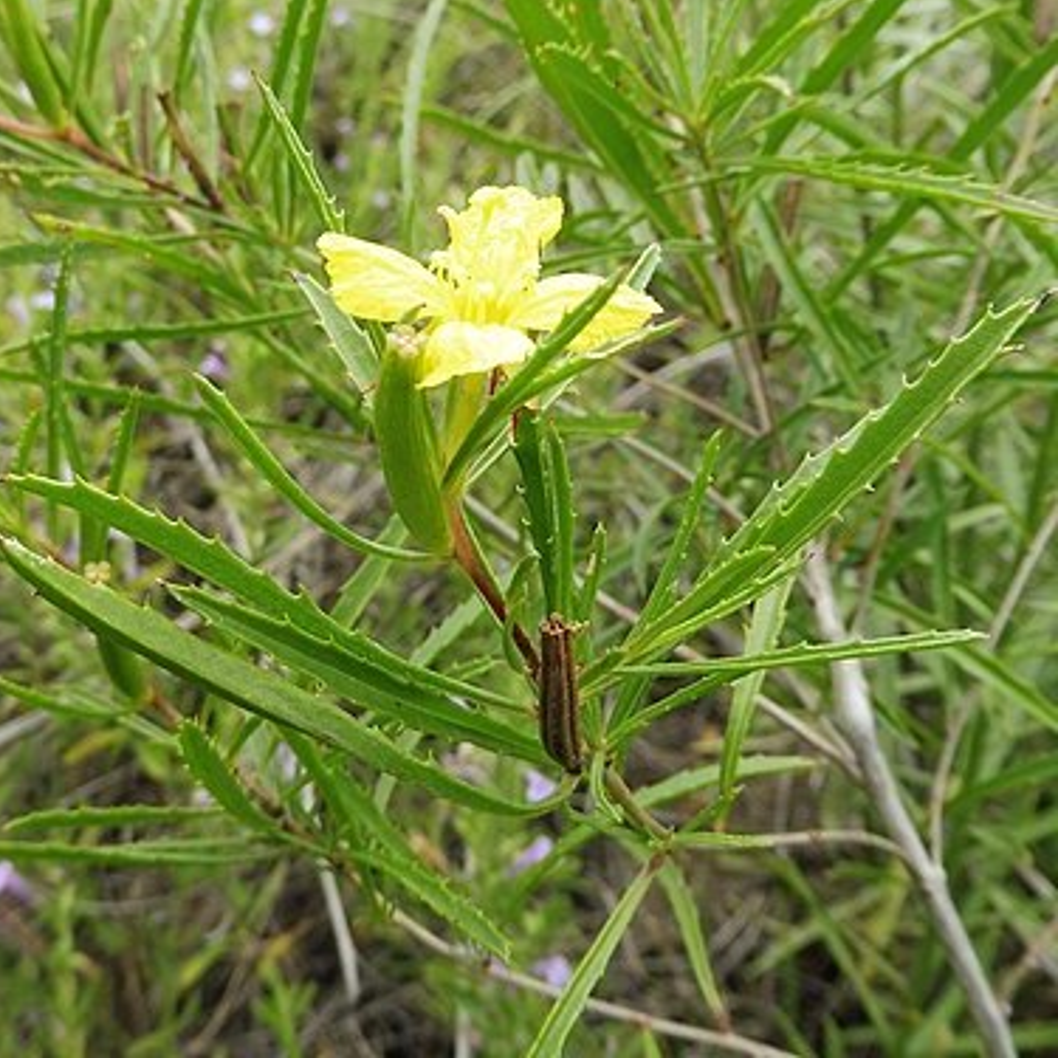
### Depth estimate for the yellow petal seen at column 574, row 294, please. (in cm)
22.5 cm

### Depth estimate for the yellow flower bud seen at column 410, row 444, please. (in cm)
21.3 cm

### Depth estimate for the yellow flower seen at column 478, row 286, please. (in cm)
22.3 cm

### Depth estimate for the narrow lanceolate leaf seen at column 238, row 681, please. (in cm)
22.7 cm

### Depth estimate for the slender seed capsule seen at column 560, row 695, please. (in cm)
22.8 cm

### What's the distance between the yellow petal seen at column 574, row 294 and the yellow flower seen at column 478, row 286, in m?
0.010 m

